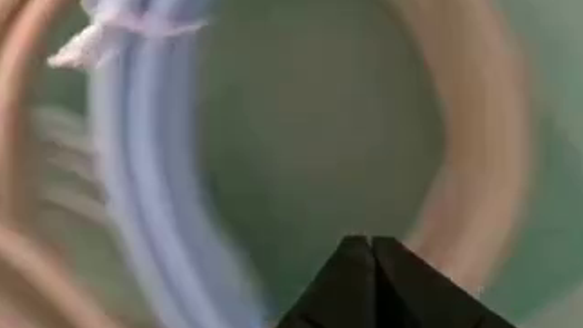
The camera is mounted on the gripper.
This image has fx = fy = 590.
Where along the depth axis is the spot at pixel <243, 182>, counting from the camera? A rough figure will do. 0.16m
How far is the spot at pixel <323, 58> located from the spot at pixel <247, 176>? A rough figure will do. 0.04m
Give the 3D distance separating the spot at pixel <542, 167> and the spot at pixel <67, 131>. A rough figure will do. 0.12m
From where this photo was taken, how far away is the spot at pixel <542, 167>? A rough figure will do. 0.15m
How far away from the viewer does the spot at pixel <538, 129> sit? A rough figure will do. 0.15m
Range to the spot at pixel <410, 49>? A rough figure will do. 0.15m
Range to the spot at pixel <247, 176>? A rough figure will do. 0.16m
